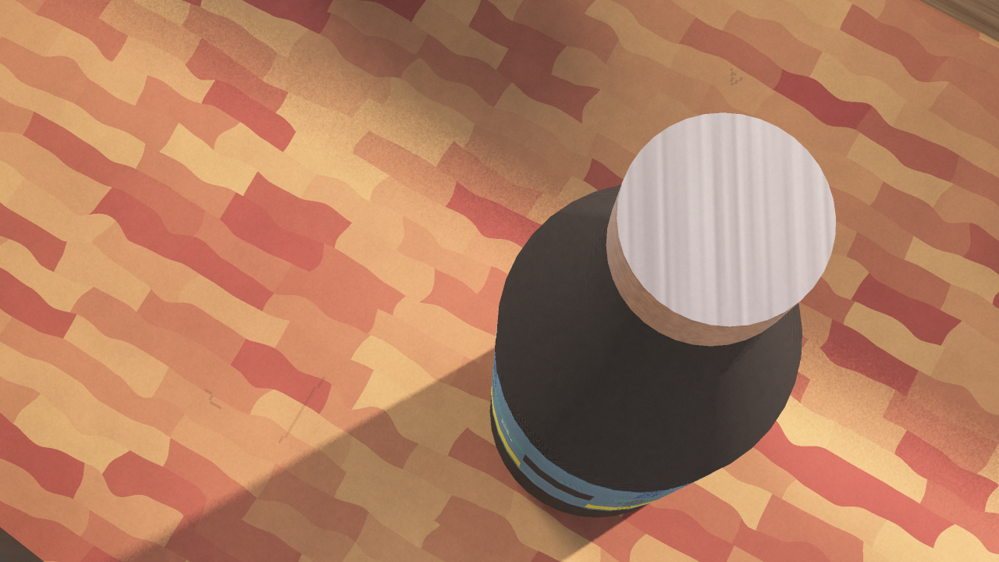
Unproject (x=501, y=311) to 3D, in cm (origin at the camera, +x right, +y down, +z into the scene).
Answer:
(0.0, 0.6, 29.9)

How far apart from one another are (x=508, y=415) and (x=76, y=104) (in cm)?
19.3

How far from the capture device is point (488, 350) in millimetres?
438

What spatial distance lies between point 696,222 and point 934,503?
9.95 inches

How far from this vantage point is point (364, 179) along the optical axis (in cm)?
44.8

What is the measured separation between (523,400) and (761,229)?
0.312 feet

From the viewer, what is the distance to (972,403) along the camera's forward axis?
0.44m

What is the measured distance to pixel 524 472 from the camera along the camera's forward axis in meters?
0.39

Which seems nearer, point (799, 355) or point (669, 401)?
point (669, 401)

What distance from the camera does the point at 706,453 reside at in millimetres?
286

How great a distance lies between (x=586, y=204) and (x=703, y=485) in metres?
0.16

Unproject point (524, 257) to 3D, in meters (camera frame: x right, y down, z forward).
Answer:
(0.005, -0.005, 0.298)

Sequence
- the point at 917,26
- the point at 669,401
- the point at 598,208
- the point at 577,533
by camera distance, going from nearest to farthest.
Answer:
the point at 669,401 → the point at 598,208 → the point at 577,533 → the point at 917,26

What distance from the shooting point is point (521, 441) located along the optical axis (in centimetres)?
33.4

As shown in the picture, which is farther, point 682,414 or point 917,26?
point 917,26

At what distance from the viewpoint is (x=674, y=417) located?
0.883 feet

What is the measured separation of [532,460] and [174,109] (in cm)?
17.4

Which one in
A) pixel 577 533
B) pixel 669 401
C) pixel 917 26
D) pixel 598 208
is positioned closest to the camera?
pixel 669 401

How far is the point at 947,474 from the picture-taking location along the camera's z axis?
0.43m

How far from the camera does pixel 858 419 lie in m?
0.44

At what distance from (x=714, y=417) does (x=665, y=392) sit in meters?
0.02

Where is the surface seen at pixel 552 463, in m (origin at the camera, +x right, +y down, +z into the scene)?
(0.011, 0.038, 0.318)

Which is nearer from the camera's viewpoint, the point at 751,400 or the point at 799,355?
the point at 751,400
